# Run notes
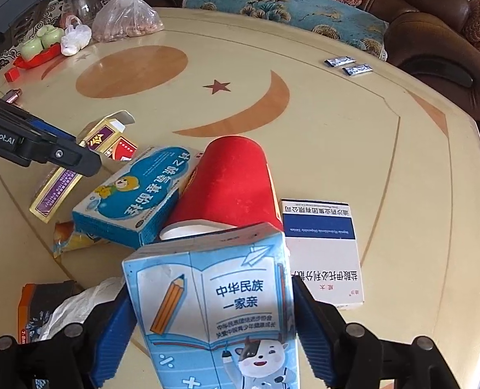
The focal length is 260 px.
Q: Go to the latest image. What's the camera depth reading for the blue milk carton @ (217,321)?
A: 8.6 cm
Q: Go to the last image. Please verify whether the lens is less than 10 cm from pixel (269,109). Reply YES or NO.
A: NO
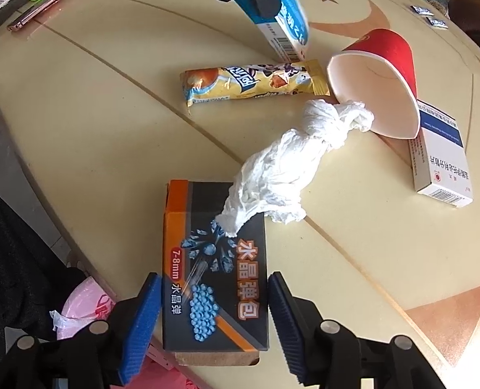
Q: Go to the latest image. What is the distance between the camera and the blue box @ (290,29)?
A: 15.8 cm
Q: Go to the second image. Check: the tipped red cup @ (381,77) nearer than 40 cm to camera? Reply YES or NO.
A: YES
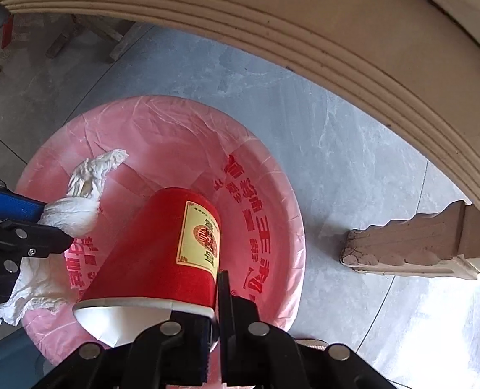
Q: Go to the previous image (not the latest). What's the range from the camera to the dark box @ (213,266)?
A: 11.7 cm
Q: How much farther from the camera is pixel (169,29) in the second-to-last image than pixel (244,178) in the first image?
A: 4.7 cm
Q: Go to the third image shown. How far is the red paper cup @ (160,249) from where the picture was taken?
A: 10.4 cm
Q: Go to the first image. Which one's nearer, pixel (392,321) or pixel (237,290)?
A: pixel (237,290)
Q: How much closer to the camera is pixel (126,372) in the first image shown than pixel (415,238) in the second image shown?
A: 2.2 cm
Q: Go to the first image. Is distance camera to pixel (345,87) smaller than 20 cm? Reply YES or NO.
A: NO
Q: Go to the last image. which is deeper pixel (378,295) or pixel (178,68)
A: pixel (178,68)
